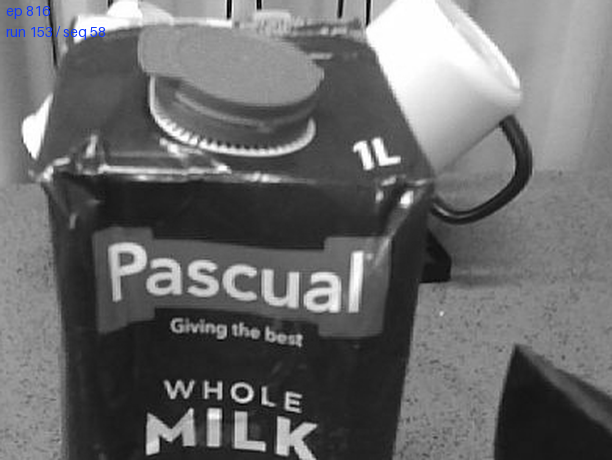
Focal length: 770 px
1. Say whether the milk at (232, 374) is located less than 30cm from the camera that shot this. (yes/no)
yes
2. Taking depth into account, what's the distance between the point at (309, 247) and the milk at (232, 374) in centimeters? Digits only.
3
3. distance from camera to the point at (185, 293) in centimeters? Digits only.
14
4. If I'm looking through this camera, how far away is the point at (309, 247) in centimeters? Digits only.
14
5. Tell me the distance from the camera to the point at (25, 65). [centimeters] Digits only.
56
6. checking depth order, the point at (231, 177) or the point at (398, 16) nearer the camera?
point at (231, 177)
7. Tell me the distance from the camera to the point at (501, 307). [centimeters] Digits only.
46
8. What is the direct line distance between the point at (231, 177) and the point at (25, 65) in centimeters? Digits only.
48
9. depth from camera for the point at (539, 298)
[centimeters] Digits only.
48
